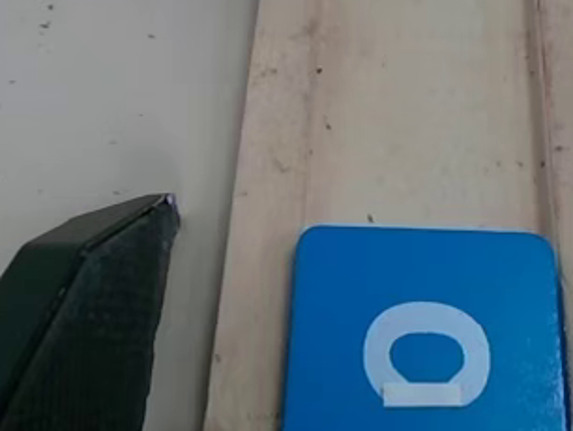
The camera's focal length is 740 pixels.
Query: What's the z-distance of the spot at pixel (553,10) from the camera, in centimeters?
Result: 10.7 cm.
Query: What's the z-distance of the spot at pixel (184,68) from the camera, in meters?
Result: 0.118 m.
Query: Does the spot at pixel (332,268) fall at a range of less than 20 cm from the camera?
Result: Yep.
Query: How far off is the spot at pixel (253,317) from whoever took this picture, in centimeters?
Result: 9.3 cm.
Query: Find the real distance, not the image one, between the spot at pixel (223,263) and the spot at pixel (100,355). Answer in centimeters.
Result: 2.9 cm.
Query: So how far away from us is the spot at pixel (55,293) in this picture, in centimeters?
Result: 7.3 cm.
